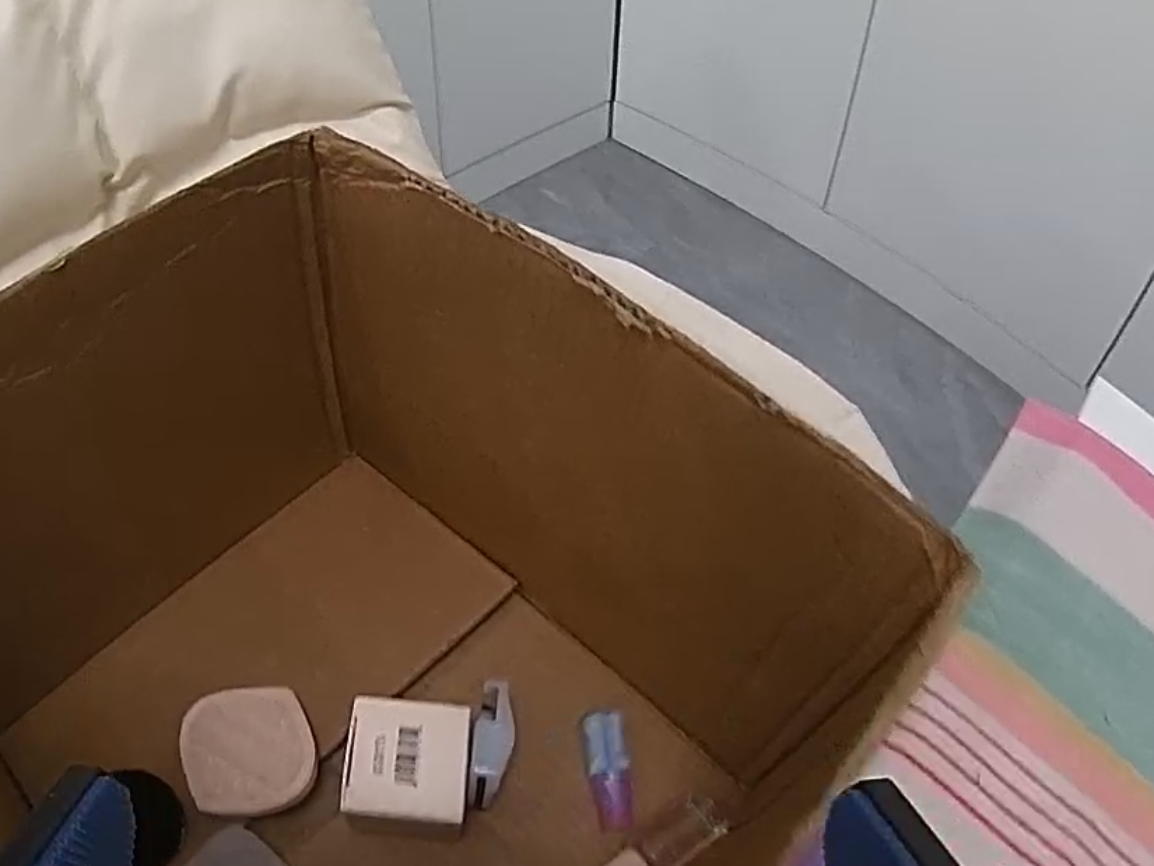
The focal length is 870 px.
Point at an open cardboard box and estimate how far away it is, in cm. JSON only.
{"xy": [539, 384], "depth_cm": 32.0}
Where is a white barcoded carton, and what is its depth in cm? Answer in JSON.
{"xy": [406, 758], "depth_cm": 35.3}
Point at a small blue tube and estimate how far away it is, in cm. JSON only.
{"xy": [607, 765], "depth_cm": 39.4}
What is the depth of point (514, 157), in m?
1.288
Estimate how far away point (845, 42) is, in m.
0.936
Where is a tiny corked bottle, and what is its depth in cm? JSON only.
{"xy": [663, 845], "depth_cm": 36.6}
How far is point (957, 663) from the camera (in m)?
0.374
